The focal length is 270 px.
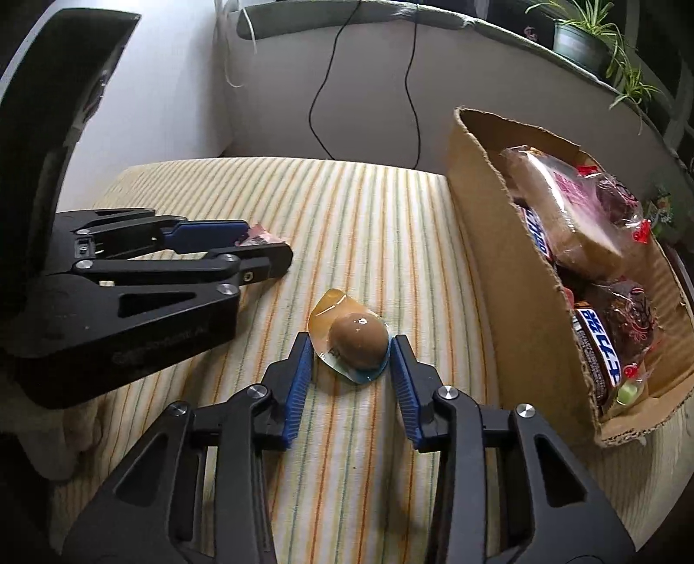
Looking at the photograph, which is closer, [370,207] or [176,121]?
[370,207]

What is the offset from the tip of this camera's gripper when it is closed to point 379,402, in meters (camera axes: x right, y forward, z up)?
(0.013, -0.018, -0.022)

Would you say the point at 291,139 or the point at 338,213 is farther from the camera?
the point at 291,139

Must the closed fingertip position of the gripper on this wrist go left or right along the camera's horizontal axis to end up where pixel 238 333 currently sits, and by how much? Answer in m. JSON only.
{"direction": "left", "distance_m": 0.058}

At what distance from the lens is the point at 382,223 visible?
0.180 metres

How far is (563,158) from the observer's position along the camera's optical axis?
200 millimetres

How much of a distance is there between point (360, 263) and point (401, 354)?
69 millimetres

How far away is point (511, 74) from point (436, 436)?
572 mm

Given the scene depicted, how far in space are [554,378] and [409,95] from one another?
0.504m

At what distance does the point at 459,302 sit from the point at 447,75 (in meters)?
0.453

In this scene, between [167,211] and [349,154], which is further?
[349,154]

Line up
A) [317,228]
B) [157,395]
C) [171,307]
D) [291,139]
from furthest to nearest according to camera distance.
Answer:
[291,139], [317,228], [157,395], [171,307]

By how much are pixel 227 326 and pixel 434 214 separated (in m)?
0.162

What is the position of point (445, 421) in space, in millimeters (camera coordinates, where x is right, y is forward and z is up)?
(29, 68, -45)

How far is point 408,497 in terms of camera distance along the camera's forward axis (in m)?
0.083

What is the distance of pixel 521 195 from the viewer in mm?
181

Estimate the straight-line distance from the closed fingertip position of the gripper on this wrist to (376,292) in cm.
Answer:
3.5

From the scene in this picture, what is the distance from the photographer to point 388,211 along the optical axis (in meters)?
0.187

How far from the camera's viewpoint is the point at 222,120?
1.505 ft

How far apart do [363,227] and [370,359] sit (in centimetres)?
9.4

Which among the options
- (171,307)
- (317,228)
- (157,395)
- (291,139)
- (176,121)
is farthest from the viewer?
(291,139)

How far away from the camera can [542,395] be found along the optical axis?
0.081 m

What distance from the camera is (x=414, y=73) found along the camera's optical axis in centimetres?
37.3

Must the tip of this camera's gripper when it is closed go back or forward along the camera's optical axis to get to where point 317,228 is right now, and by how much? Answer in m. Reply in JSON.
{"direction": "forward", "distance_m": 0.045}

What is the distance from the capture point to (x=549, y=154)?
0.202 meters

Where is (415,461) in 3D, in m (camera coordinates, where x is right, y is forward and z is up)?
(0.029, 0.094, -0.083)

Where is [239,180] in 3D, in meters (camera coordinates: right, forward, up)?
(-0.095, 0.207, 0.081)
